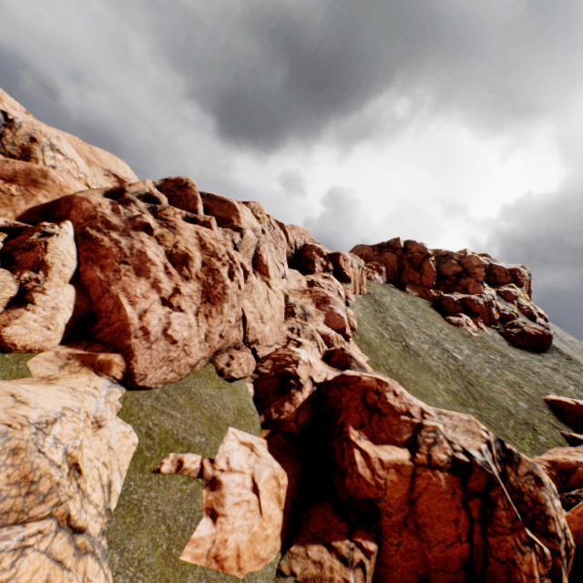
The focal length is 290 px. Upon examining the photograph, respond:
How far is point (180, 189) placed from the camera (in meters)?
16.3

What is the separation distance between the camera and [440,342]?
135 feet

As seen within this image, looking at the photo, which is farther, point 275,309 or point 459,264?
point 459,264

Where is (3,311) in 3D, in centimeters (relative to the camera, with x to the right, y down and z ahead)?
(-841, 57, 851)

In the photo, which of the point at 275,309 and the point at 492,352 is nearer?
the point at 275,309

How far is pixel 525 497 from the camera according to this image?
11.2 meters

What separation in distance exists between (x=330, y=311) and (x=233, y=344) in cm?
1452

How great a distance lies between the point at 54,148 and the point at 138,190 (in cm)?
5891

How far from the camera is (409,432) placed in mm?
11414

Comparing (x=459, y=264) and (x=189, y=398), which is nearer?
(x=189, y=398)

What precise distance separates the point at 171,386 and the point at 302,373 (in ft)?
19.7

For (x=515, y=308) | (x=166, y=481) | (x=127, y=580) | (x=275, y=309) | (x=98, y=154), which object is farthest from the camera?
(x=98, y=154)

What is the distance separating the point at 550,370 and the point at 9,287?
59.0 metres

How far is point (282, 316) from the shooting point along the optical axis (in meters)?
20.1

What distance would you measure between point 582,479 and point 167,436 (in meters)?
28.2

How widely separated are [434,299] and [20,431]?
62.3 m

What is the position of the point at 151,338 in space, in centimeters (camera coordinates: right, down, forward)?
(-480, 161, 1000)

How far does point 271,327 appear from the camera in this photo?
18.0 meters

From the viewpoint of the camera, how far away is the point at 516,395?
112 feet

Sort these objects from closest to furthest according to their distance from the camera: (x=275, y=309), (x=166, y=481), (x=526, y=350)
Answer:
(x=166, y=481), (x=275, y=309), (x=526, y=350)

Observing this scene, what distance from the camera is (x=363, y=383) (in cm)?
1227

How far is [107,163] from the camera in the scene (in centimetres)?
7638

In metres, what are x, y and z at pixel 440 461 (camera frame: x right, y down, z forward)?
(5.42, 6.18, 10.60)
